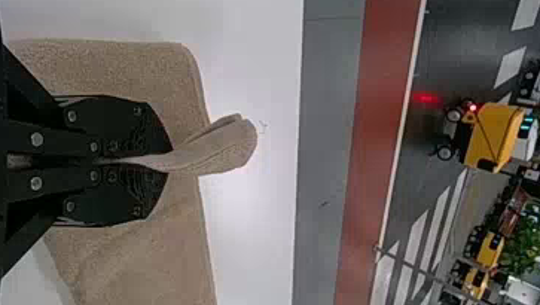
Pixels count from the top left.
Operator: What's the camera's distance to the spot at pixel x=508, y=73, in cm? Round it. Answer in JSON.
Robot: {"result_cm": 590}
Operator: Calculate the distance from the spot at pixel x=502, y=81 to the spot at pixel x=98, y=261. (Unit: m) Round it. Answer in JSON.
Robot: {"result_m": 7.10}
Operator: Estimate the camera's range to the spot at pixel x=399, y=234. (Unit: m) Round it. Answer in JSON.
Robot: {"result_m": 4.04}
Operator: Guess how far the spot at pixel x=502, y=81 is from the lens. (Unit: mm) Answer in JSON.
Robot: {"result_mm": 5732}
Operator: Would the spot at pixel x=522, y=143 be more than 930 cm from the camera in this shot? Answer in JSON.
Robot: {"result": false}
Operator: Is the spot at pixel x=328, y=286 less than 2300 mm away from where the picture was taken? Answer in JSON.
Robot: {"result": false}
